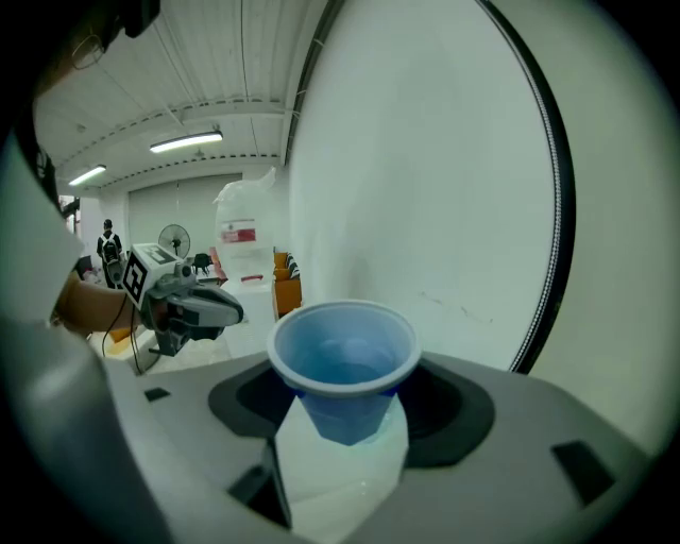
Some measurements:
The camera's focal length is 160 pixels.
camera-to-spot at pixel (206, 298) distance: 8 inches
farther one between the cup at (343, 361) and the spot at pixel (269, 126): the spot at pixel (269, 126)
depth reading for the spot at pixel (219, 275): 114 inches
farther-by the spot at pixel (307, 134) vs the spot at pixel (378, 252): 29 inches
